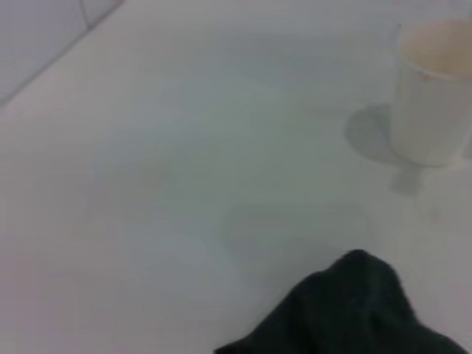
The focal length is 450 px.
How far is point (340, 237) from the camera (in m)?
0.293
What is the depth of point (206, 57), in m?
0.463
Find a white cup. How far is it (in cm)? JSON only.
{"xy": [431, 108], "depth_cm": 28.7}
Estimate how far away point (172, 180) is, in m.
0.341
